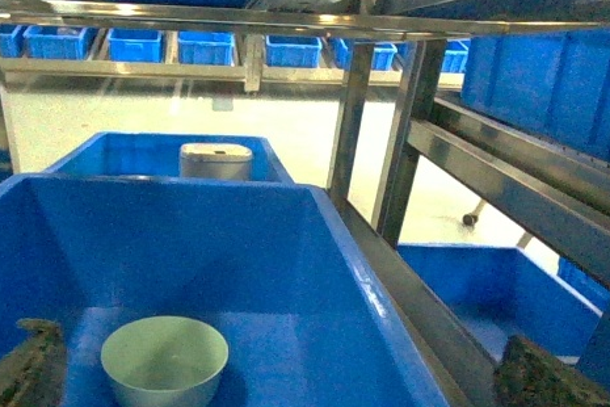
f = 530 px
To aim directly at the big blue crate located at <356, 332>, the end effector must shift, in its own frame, down.
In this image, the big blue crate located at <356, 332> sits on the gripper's right.
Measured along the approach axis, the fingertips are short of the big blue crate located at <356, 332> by 0.218 m.
